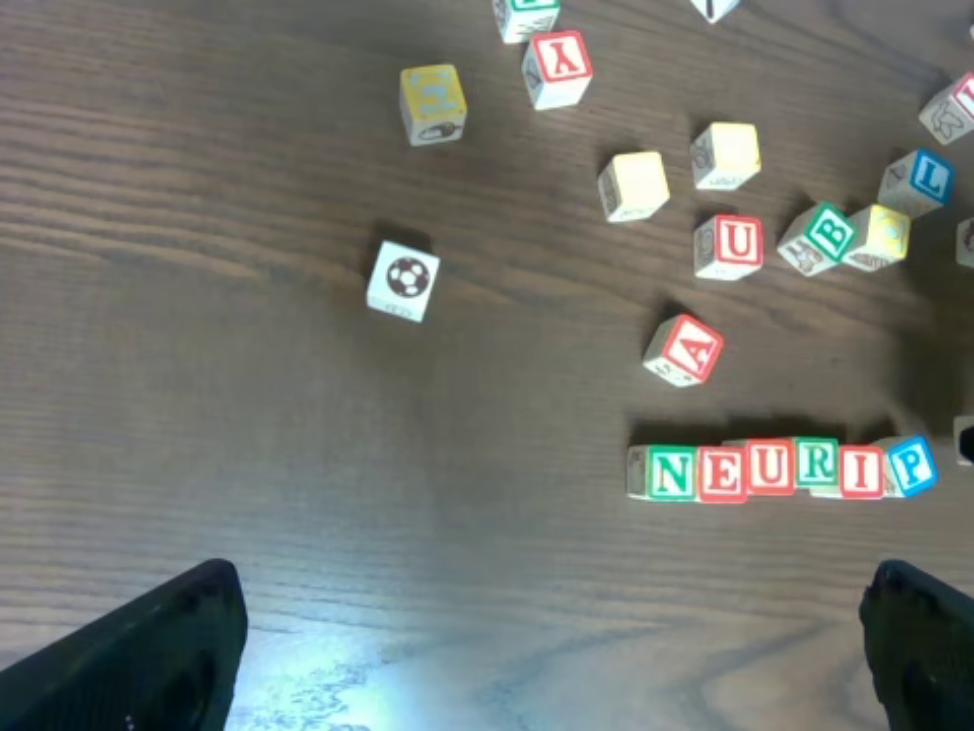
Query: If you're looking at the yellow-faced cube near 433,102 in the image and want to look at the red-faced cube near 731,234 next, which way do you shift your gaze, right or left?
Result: right
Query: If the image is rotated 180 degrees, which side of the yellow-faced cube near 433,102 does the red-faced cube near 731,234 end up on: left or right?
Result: left
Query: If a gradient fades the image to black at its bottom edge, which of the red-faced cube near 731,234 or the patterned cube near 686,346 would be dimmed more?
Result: the patterned cube
